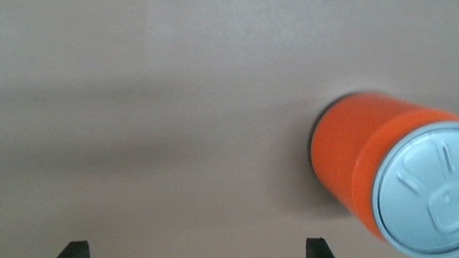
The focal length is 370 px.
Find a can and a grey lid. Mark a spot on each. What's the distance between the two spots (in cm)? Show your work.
Can: pixel (423, 176), depth ≈ 40.7 cm
Grey lid: pixel (442, 182), depth ≈ 40.9 cm
Gap in the image plane ≈ 2.4 cm
Depth gap = 40.9 − 40.7 = 0.2 cm
Straight-line distance = √(gap in the image plane² + depth gap²) = √(2.4² + 0.2²) = 2.4 cm
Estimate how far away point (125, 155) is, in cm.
58.9
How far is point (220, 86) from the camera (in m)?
0.580
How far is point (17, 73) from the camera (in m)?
0.555
